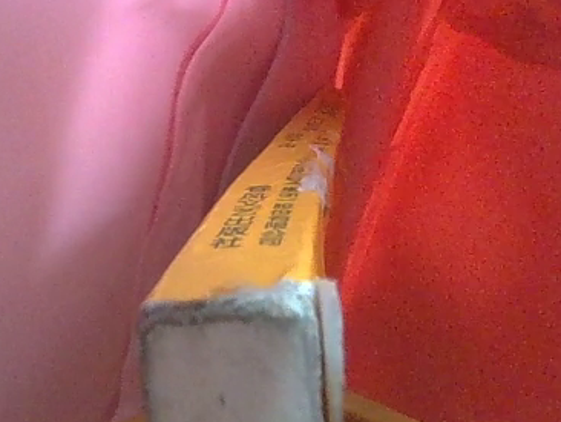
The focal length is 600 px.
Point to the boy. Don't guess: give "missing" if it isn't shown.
missing
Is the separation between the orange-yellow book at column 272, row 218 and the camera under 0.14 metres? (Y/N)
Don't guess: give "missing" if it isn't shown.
Y
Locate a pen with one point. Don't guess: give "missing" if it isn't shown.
missing
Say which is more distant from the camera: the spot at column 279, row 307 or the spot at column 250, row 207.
the spot at column 250, row 207
